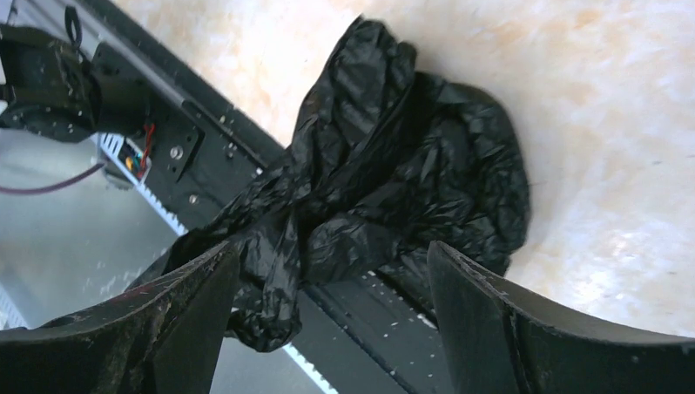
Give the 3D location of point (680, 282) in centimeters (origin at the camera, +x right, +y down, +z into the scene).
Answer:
(21.3, 5.5, 24.1)

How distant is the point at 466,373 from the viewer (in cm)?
10.7

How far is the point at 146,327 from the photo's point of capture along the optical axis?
7.8 cm

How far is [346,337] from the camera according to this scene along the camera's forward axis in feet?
1.122

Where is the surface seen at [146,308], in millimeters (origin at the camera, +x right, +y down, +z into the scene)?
(-44, 24, 81)

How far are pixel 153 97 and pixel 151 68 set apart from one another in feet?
0.130

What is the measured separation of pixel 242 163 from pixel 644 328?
0.353m

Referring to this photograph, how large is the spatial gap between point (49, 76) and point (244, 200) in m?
0.193

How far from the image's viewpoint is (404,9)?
301mm

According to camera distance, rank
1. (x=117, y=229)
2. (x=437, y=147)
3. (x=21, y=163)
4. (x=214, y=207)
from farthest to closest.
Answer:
(x=21, y=163) > (x=117, y=229) > (x=214, y=207) > (x=437, y=147)

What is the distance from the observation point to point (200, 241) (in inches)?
11.62

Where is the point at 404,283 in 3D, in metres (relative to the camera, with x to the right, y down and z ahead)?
(0.049, 0.075, 0.327)

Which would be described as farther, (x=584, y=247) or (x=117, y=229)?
(x=117, y=229)

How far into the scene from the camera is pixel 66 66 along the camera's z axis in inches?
12.52

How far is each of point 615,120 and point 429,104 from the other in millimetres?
123

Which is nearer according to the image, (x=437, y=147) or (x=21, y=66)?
(x=437, y=147)

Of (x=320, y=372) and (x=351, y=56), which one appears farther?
(x=320, y=372)

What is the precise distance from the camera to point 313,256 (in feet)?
0.820

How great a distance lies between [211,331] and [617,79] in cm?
28.2

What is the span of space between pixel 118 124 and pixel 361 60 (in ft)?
0.926

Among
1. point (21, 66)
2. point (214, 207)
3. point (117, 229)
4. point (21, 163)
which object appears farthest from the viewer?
point (21, 163)

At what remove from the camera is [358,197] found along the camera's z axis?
0.844 ft

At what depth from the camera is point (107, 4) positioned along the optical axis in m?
0.453
